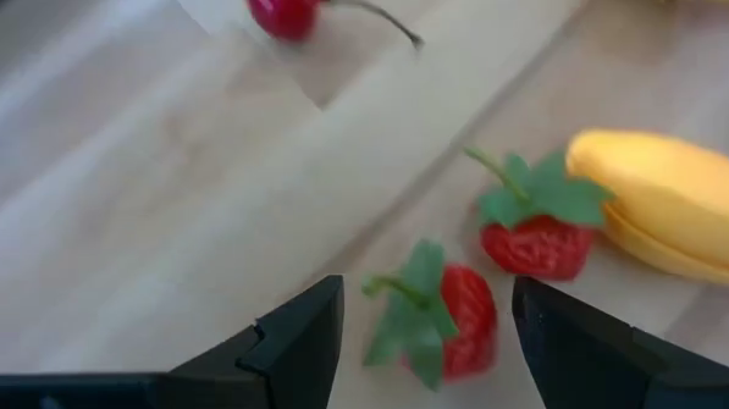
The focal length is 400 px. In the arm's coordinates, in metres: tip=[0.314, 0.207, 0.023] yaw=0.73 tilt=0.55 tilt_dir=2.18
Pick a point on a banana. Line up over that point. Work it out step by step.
Banana: at (684, 209)
Where the gripper would land: (430, 292)
Gap right in the image ≈ 0.066 m
Gap up in the image ≈ 0.020 m
Image right, in the arm's axes = (cos(yaw), sin(yaw)) = (cos(0.73), sin(0.73)) = (0.745, 0.667)
Image up, in the arm's axes = (-sin(yaw), cos(yaw)) = (-0.667, 0.745)
Move = gap right × image right + gap up × image up = 0.066 × (0.745, 0.667) + 0.020 × (-0.667, 0.745) = (0.036, 0.059) m
Target = tip + move = (0.314, 0.207) + (0.036, 0.059) = (0.350, 0.266) m
Length of the move = √(0.036² + 0.059²) = 0.069 m
Lined up to begin with (within 0.02 m)? 0.069 ≥ 0.02, so no
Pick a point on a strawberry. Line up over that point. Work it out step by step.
Strawberry: at (441, 320)
Where the gripper would land: (430, 292)
Gap right in the image ≈ 0.001 m
Gap up in the image ≈ -0.008 m
Image right, in the arm's axes = (cos(yaw), sin(yaw)) = (cos(0.73), sin(0.73)) = (0.745, 0.667)
Image up, in the arm's axes = (-sin(yaw), cos(yaw)) = (-0.667, 0.745)
Move = gap right × image right + gap up × image up = 0.001 × (0.745, 0.667) + (-0.008) × (-0.667, 0.745) = (0.006, -0.005) m
Target = tip + move = (0.314, 0.207) + (0.006, -0.005) = (0.320, 0.202) m
Length of the move = √(0.006² + (-0.005)²) = 0.008 m
Lined up to begin with (within 0.02 m)? 0.008 < 0.02, so yes
